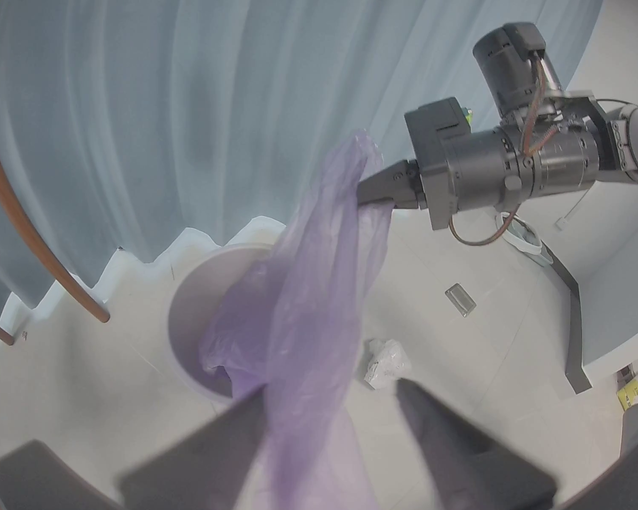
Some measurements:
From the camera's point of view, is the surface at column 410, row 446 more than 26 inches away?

no

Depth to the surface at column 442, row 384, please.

0.469 metres

